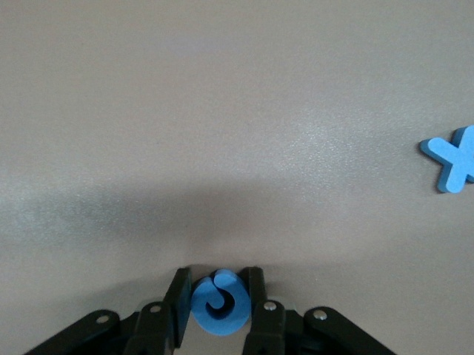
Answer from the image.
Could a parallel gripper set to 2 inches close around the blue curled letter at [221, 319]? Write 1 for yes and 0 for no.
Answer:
1
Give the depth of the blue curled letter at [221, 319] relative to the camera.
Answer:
Roughly 14.1 centimeters from the viewpoint.
